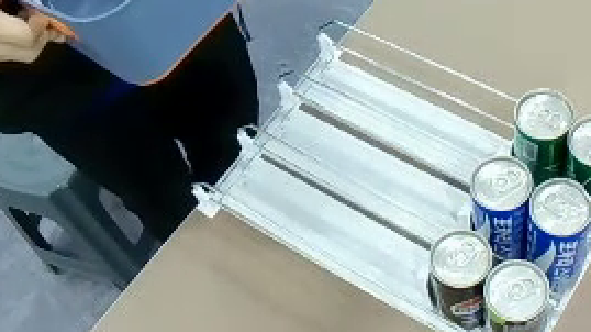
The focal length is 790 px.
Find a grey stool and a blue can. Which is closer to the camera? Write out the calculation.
Grey stool: at (36, 185), depth ≈ 146.6 cm
Blue can: at (559, 218), depth ≈ 61.5 cm
Depths: 61.5 < 146.6
Closer to the camera: blue can
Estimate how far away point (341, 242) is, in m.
0.783
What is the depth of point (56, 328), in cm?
176.3
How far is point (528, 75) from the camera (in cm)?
85.4
